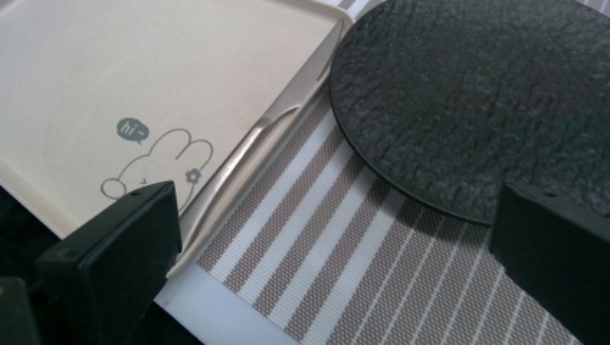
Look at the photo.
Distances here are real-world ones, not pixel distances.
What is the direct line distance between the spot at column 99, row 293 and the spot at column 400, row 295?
Around 15.6 cm
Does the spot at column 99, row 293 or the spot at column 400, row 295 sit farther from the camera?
The spot at column 400, row 295
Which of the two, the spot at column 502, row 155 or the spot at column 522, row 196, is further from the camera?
The spot at column 502, row 155
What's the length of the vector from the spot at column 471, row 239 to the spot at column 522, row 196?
Around 12.1 cm
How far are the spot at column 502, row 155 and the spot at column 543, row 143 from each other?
Around 2.8 cm
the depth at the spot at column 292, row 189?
Around 21.2 cm
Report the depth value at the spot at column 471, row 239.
Around 18.6 cm
